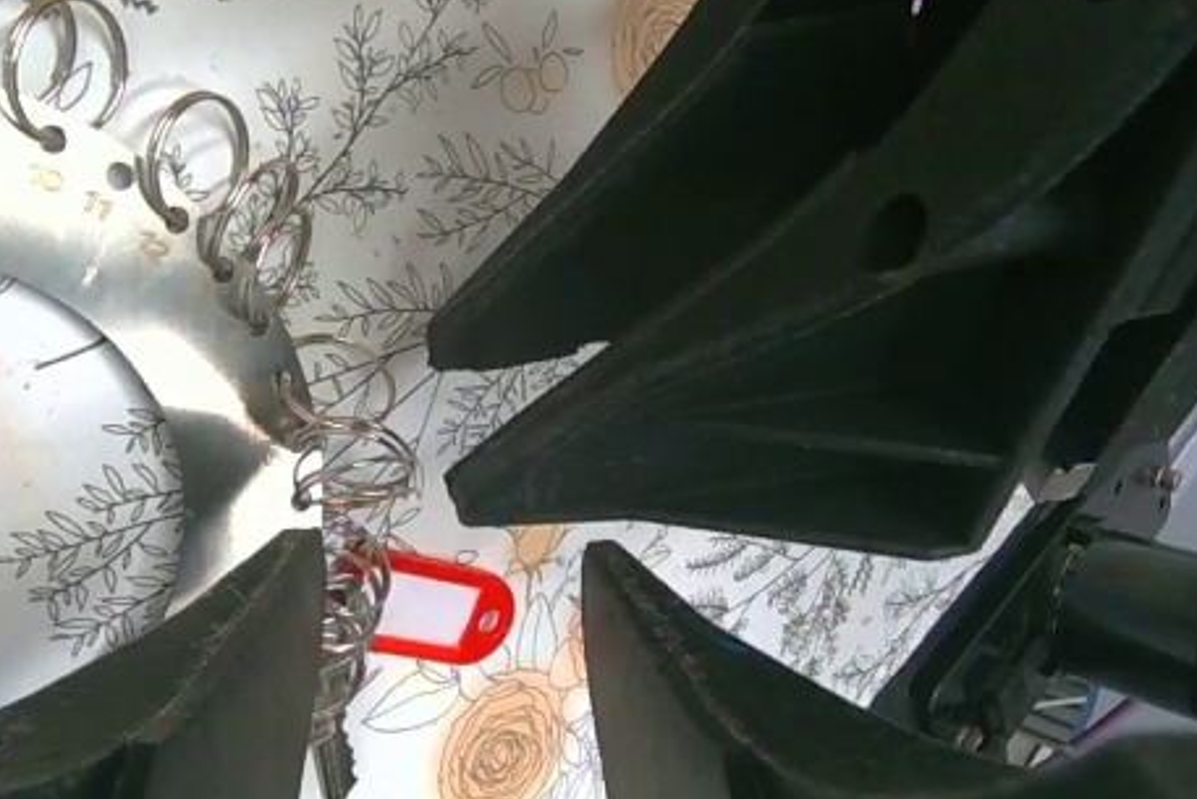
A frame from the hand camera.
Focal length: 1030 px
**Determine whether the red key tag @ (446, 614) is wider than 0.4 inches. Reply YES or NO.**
YES

